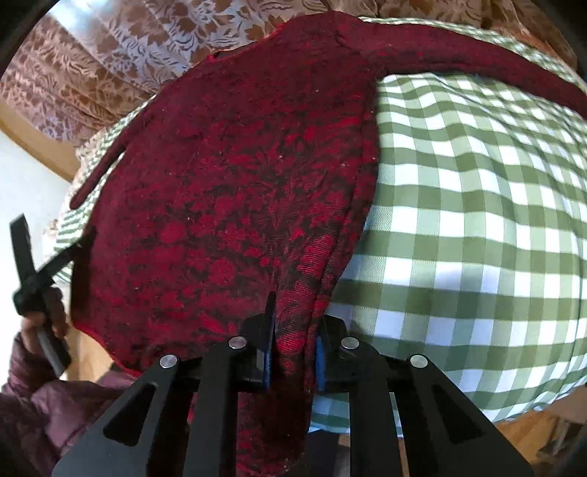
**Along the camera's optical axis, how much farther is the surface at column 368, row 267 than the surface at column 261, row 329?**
About 3.1 cm

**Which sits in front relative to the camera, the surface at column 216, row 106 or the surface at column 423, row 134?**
The surface at column 423, row 134

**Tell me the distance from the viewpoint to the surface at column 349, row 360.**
About 6.8 cm

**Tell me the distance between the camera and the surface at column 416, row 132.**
About 12.8 cm

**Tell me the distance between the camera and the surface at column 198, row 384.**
About 6.1 cm

